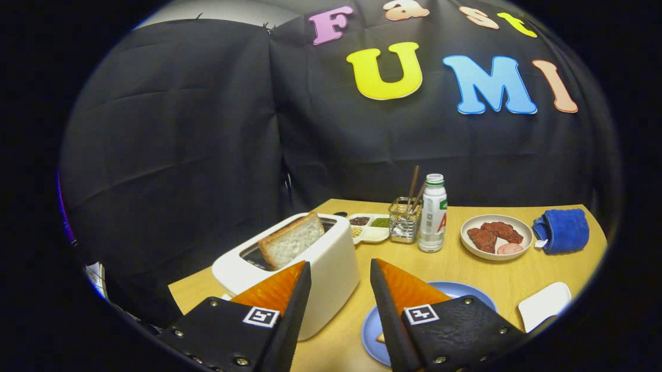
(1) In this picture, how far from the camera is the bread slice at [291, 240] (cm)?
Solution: Approximately 22.0cm.
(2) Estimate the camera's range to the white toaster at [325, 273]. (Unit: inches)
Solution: Approximately 8.2in.
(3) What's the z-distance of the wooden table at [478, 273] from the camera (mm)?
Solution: Approximately 251mm.
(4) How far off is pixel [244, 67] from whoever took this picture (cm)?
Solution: Approximately 67.0cm.
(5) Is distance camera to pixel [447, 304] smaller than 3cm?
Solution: No.
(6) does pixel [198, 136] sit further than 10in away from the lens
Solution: Yes.
